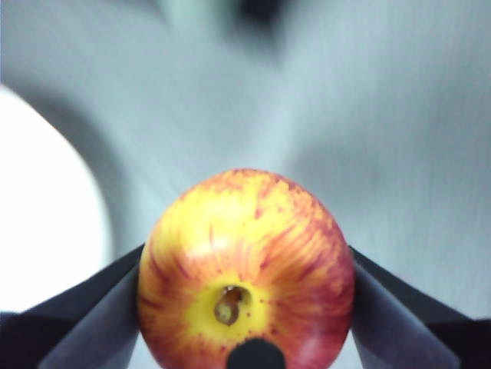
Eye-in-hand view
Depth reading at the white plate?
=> The depth is 241 mm.
